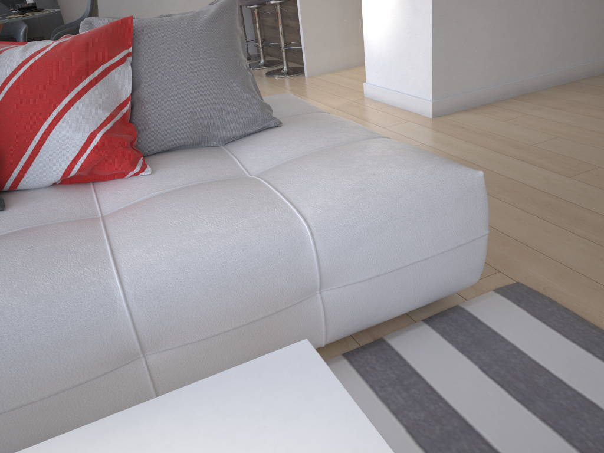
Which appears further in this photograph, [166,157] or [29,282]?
[166,157]

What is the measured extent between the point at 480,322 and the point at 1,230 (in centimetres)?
124

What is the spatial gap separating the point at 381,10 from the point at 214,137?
208 cm

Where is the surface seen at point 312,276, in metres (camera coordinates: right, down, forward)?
(0.02, 0.11, 1.18)

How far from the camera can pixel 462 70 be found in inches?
122

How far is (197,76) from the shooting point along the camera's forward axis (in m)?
1.59

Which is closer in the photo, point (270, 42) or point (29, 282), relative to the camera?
point (29, 282)

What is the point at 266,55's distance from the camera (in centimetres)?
587

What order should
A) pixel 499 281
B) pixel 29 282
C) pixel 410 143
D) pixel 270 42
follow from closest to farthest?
pixel 29 282 → pixel 499 281 → pixel 410 143 → pixel 270 42

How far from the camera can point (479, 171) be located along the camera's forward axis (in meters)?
1.32

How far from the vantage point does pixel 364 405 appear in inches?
46.9

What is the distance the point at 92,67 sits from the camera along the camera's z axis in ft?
4.82

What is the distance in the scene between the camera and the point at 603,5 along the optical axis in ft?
11.0

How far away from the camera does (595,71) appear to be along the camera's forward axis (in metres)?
3.53

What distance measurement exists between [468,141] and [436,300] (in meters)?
1.50

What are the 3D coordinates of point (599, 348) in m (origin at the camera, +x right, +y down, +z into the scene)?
(0.72, 0.29, 1.27)

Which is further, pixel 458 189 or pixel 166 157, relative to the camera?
pixel 166 157

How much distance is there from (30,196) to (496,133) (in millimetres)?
2243

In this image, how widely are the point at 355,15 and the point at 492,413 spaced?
161 inches

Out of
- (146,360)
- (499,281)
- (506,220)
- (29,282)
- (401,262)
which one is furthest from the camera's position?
(506,220)

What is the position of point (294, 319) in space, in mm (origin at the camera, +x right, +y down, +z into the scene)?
(-17, 215, 1208)

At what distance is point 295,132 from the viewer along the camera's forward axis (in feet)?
5.46

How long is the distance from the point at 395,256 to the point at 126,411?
30.0 inches
